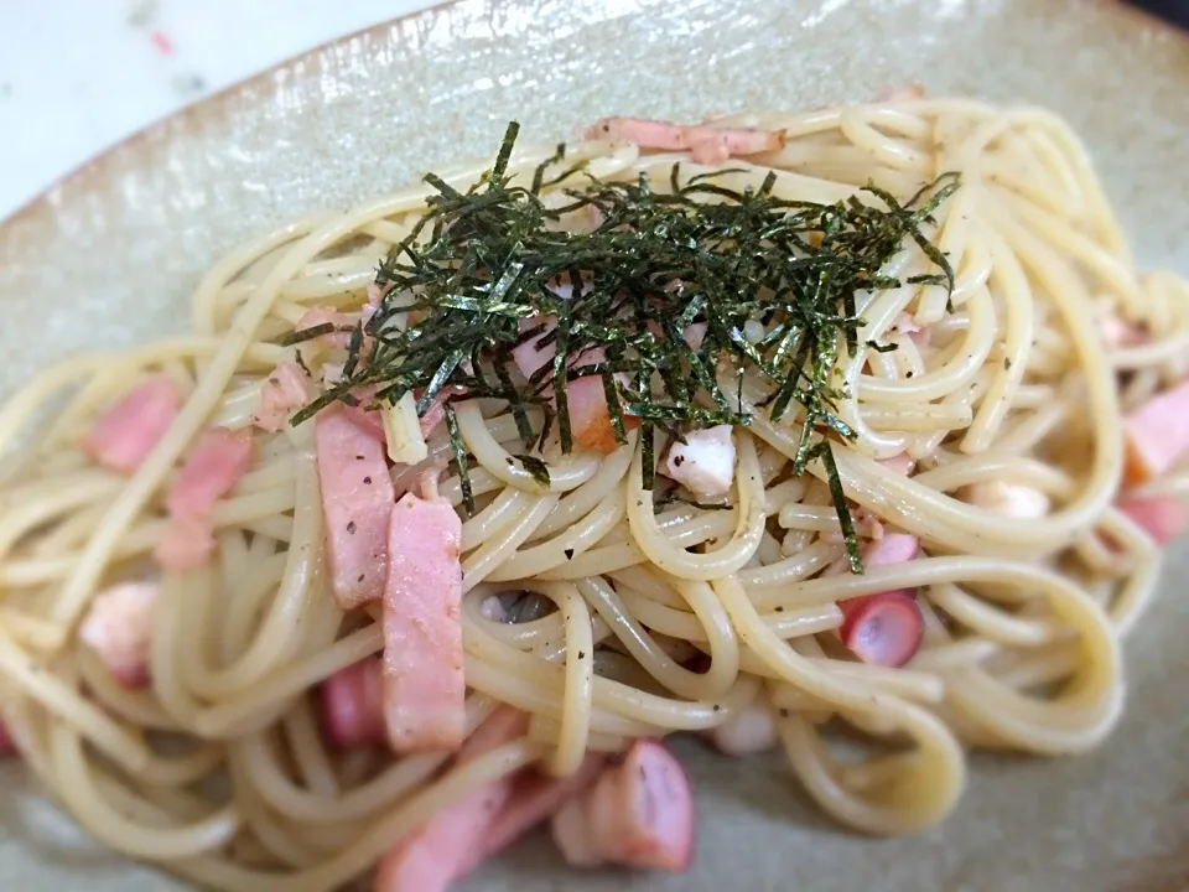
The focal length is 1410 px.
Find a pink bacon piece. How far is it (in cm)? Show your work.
Position in the image: (422, 625)
Edges: (425, 476), (425, 748)
Span in the image = 748 − 476 = 272 px
Actual span ≈ 3.1 cm
Depth = focal length × actual span ÷ span in the image = 1410 × 3.1 ÷ 272 = 16.1 cm
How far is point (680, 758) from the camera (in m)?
0.17
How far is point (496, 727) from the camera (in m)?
0.17
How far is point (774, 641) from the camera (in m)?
0.17
